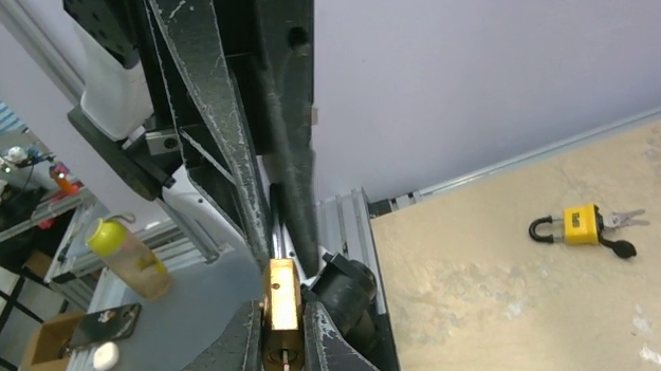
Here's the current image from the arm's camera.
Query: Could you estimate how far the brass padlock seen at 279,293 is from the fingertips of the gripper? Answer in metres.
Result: 0.021
